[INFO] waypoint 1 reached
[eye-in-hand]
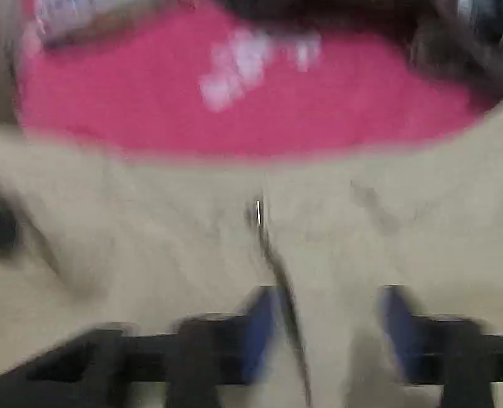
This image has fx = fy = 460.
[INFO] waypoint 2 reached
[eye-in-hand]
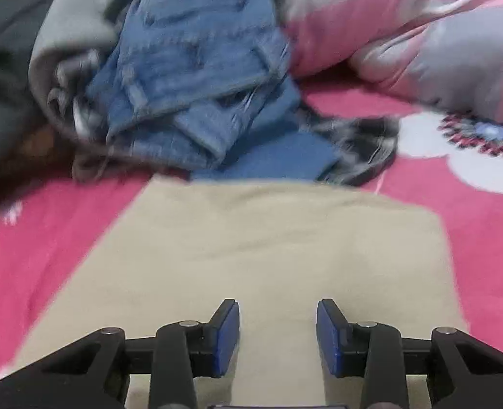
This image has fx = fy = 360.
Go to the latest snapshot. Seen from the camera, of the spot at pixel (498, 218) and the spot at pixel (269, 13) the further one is the spot at pixel (269, 13).
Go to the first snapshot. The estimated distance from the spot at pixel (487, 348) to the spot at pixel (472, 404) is 2.2 cm.
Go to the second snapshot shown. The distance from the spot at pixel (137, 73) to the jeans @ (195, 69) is 6.3 cm.
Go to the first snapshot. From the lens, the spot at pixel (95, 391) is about 6.9 cm away.
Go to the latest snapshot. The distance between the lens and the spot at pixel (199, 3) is 37.7 cm.
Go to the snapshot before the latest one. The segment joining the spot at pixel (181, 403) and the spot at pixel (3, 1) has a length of 111.7 cm.
